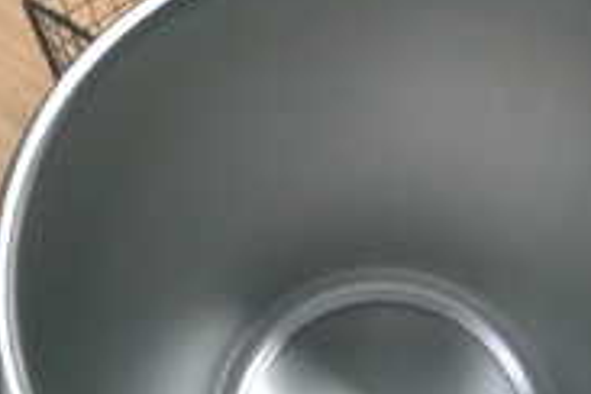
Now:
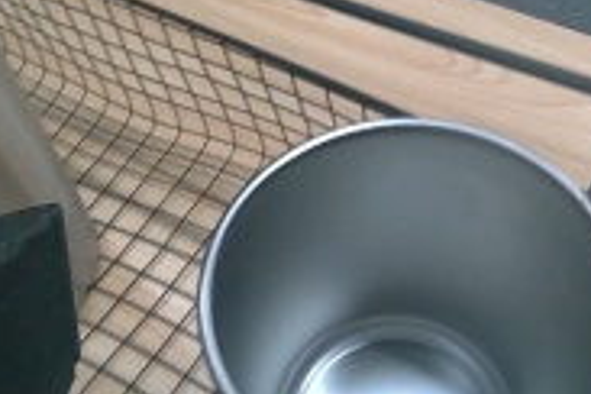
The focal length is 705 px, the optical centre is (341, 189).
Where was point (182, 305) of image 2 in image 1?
hidden
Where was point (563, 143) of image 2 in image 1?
out of view
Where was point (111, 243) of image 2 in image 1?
hidden
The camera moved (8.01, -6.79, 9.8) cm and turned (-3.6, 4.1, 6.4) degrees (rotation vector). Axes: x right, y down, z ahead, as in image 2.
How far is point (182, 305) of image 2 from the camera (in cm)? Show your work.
Match in image 1: hidden, so can't triangulate
Depth ≈ 25.3 cm
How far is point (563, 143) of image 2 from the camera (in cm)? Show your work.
Match in image 1: out of view, so can't triangulate
Depth ≈ 29.3 cm
